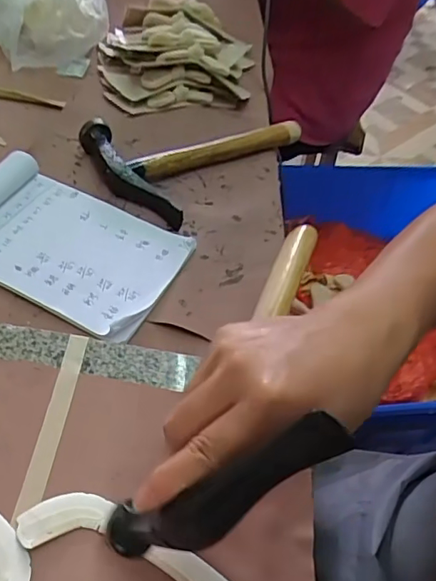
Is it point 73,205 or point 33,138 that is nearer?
point 73,205

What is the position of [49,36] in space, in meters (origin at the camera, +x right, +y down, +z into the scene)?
(-0.211, -0.292, 0.672)

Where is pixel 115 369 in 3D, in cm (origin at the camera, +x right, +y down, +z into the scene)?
(-7.8, 6.0, 36.6)

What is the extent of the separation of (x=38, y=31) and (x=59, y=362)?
484 mm

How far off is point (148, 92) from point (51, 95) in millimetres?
113

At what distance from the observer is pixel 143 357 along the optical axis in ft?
1.240

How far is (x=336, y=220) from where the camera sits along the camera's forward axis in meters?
1.099

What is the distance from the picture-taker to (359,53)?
105.6 centimetres

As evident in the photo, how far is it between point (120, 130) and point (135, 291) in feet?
0.796

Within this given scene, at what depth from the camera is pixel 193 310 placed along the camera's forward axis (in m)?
0.444

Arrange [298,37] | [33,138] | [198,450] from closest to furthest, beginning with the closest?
[198,450], [33,138], [298,37]

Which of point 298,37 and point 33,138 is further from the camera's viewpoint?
point 298,37

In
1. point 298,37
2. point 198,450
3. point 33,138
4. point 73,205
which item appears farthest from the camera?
point 298,37

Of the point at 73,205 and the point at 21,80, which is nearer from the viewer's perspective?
the point at 73,205

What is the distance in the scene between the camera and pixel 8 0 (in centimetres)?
65.9

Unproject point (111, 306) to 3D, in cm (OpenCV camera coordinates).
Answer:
(-9.4, 1.7, 43.3)

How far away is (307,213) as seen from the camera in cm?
105.9

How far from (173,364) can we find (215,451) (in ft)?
0.564

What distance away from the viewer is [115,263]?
46.4 cm

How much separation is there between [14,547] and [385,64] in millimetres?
1133

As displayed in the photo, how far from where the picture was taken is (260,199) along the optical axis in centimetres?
57.7

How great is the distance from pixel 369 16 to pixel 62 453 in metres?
0.902

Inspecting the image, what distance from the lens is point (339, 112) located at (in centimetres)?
117.0
